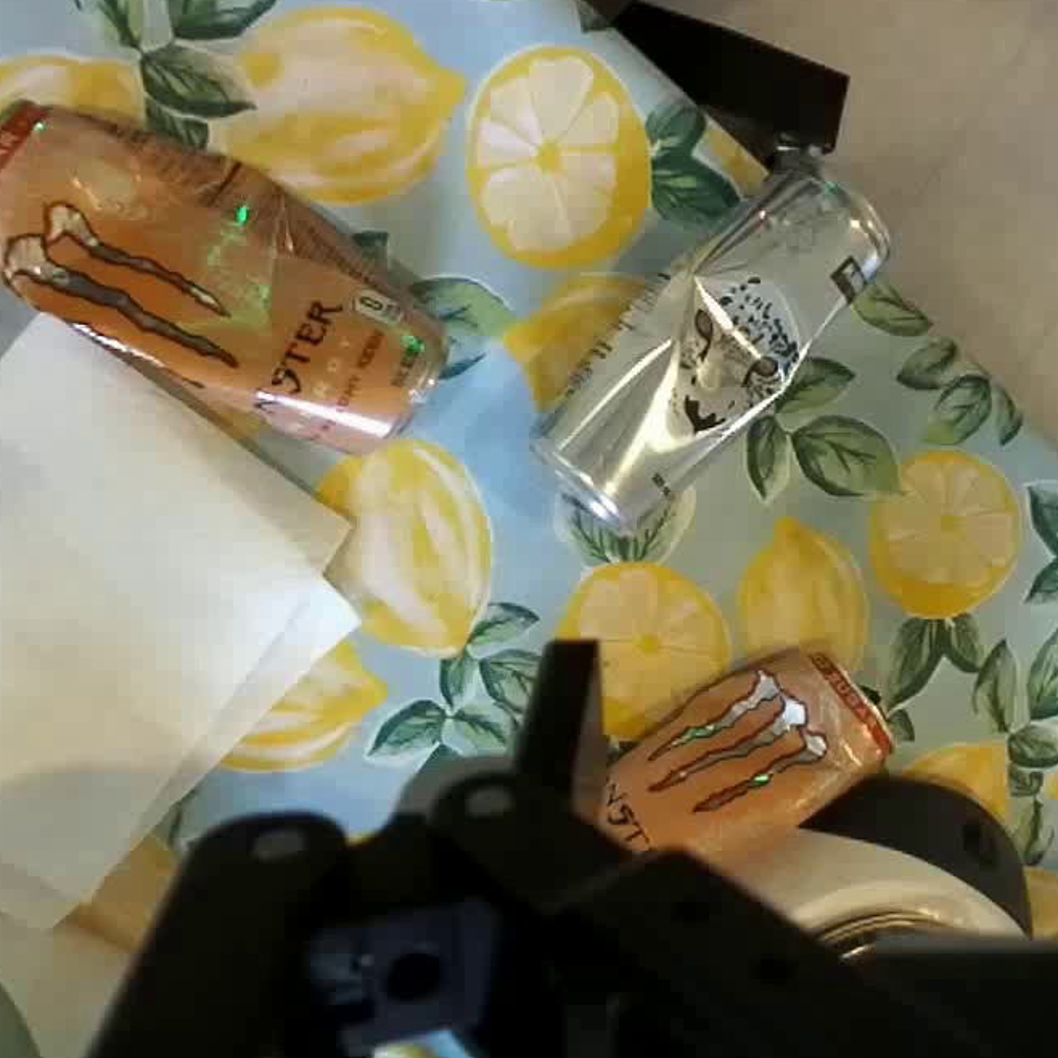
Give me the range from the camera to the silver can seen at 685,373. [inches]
17.0 in
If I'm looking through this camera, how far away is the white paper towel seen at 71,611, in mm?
433 mm
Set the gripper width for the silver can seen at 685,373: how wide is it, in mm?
63 mm
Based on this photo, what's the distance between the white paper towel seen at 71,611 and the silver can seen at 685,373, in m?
0.241 m
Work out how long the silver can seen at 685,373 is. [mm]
153 mm
